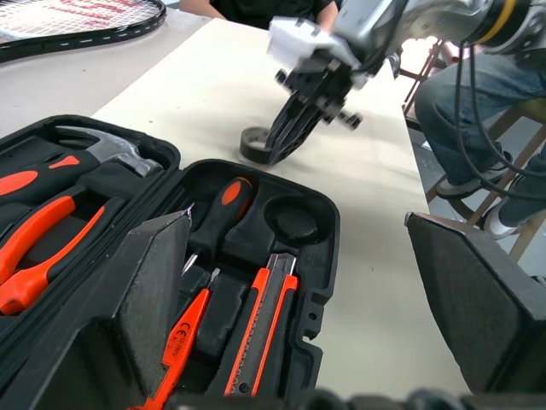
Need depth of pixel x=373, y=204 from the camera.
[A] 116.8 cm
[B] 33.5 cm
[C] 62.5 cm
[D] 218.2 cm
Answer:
B
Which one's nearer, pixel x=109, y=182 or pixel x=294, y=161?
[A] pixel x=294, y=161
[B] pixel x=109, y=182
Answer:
B
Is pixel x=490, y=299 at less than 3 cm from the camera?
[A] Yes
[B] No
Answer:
B
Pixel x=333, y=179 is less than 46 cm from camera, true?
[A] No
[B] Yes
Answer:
B
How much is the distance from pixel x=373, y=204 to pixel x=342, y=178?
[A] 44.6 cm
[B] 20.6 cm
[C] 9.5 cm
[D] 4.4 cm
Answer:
D
